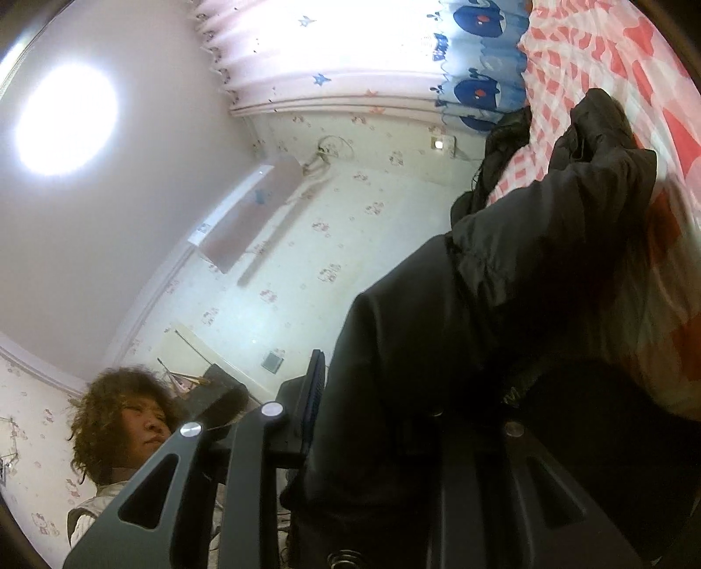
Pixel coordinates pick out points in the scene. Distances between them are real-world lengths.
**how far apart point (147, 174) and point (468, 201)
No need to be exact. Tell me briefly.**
Estimated: 7 feet.

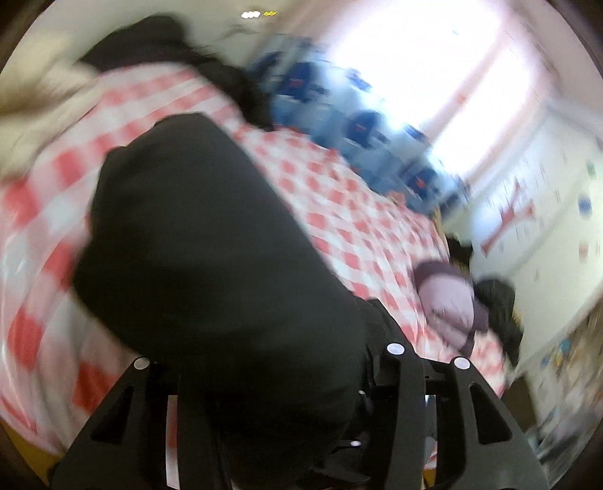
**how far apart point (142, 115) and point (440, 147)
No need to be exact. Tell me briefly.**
Estimated: 5 feet.

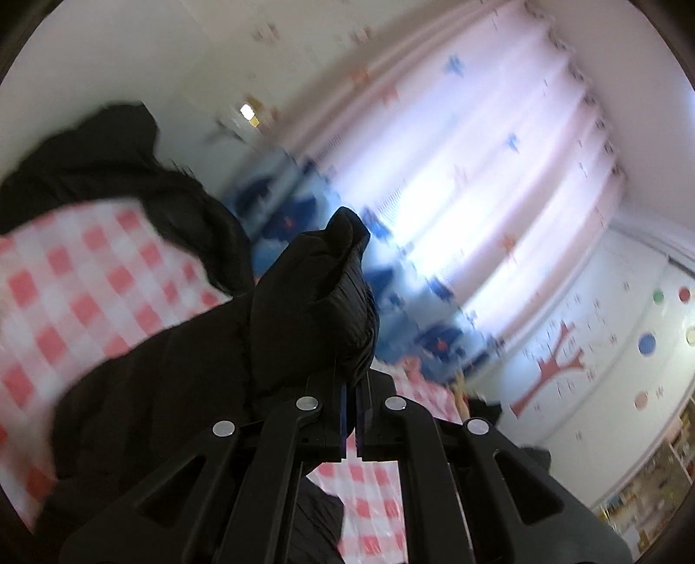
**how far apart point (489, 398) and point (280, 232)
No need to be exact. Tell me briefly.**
Estimated: 6 feet.

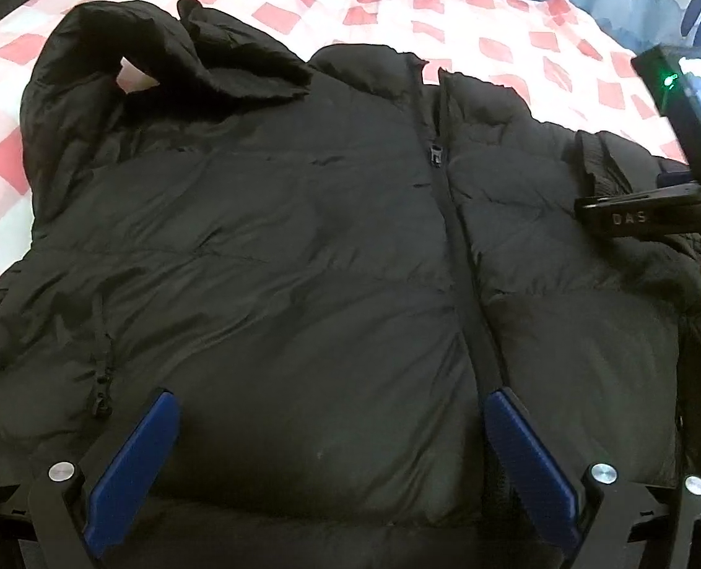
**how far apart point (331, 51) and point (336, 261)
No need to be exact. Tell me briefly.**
Estimated: 1 foot.

